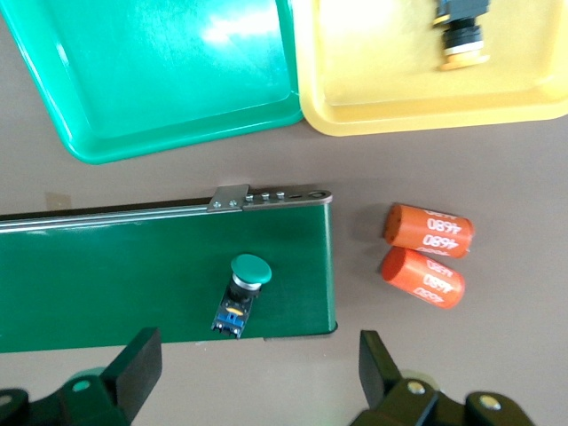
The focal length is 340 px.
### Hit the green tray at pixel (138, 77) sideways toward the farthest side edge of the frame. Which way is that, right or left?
right

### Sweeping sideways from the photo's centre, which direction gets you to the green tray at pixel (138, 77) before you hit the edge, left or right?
left

